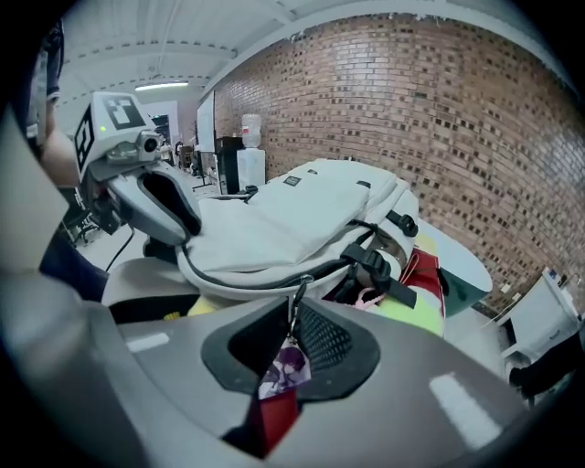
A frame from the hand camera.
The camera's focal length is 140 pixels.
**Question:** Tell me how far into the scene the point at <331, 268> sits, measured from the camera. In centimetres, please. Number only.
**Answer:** 14

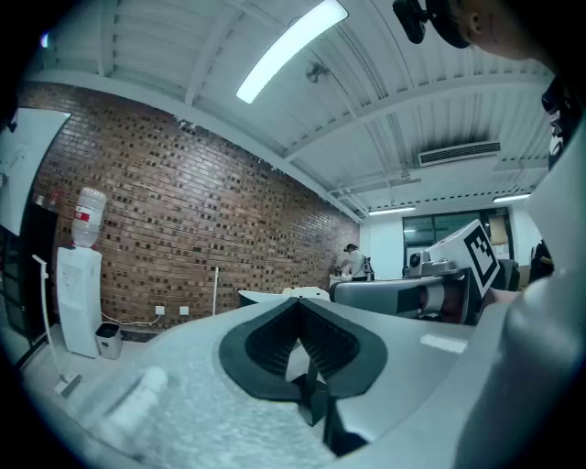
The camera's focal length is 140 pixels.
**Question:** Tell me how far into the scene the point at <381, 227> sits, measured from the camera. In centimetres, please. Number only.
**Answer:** 406

